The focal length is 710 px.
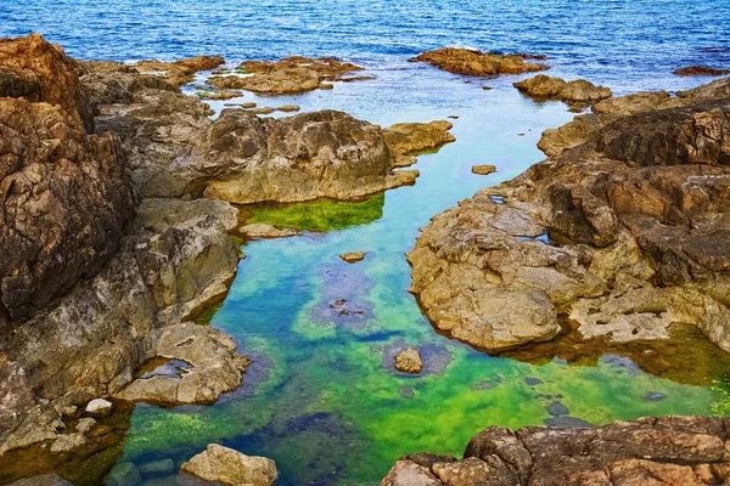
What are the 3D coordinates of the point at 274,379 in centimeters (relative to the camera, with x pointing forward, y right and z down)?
(1822, -233, 352)

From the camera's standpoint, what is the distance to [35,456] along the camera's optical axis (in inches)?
594

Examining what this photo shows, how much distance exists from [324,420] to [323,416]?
0.71ft

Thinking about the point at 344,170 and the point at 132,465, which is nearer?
the point at 132,465

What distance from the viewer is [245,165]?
30.2 meters

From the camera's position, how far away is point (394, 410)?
17.1 metres

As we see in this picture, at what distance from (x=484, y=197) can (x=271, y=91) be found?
29.3 meters

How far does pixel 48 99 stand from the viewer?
23281mm

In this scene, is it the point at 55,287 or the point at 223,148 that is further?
the point at 223,148

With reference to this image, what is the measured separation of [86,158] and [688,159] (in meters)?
19.3

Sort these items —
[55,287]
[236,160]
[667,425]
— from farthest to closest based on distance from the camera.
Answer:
[236,160] → [55,287] → [667,425]

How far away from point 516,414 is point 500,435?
5.75 m

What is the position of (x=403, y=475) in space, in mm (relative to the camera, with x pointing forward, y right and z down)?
(10695, 579, 3518)

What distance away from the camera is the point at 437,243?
23.7 m

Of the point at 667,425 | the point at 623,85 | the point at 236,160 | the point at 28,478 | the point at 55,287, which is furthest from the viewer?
the point at 623,85

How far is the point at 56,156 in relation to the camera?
1842 cm

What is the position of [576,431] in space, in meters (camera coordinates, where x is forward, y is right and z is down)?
(11.21, 3.34, 2.99)

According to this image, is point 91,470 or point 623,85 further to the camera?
point 623,85

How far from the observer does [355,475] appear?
14.7 metres

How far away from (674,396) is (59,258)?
50.3 feet

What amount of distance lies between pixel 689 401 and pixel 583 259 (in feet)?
19.5

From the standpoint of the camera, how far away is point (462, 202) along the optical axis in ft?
92.2

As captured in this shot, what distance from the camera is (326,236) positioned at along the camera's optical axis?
89.0ft
